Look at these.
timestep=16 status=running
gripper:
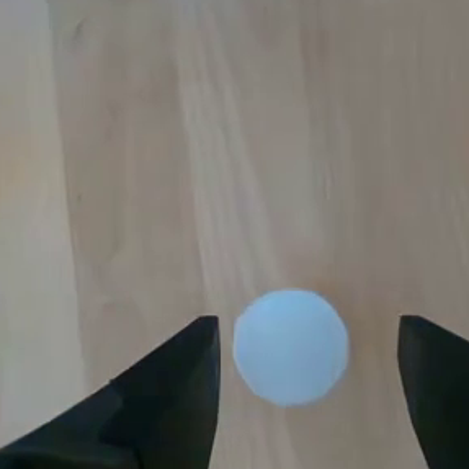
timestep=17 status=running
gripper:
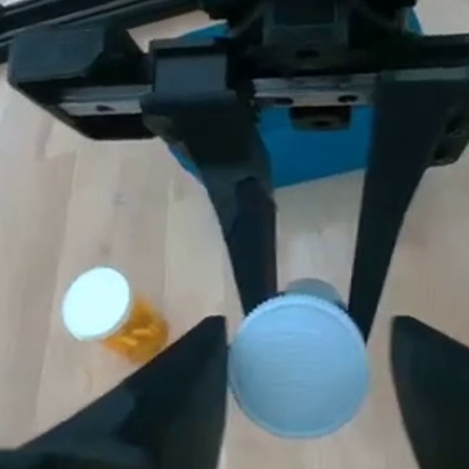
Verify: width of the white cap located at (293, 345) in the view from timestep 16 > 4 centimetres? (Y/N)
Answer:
N.
